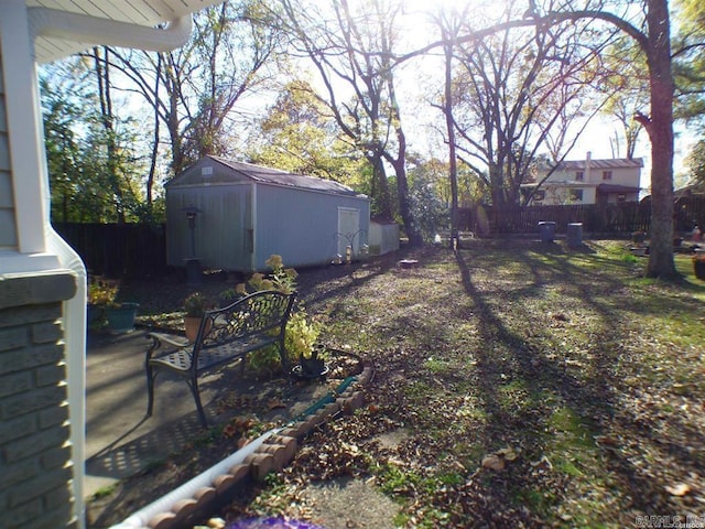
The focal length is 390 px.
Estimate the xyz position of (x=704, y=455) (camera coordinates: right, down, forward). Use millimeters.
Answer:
(2176, 1181, 2391)

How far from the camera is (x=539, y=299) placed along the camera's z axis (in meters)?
7.31

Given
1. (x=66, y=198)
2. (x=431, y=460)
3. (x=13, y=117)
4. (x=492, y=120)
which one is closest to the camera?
(x=13, y=117)

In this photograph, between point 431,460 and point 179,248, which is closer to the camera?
point 431,460

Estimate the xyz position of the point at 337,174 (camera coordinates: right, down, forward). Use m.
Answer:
(-0.86, -5.21, 22.42)

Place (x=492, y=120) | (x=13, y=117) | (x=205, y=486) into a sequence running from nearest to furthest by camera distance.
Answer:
(x=13, y=117)
(x=205, y=486)
(x=492, y=120)

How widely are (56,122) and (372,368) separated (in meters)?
9.27

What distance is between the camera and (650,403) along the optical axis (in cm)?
312

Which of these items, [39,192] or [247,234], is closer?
[39,192]

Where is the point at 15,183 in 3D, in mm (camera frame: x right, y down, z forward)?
(-1391, -335, 1599)

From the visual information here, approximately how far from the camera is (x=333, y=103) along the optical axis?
1925cm

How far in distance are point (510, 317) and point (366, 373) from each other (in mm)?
3261

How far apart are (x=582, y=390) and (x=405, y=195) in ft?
54.6

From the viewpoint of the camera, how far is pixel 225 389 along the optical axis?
3.58 m

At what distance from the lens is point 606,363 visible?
4.07m

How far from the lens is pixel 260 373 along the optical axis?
3.81 meters

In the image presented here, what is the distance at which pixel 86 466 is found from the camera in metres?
2.38

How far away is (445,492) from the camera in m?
2.15

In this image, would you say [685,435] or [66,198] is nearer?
[685,435]

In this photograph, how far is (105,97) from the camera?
14.4 metres

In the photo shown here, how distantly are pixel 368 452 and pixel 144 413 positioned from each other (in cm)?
186

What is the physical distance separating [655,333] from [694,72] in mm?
9832

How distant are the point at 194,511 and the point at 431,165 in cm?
3864
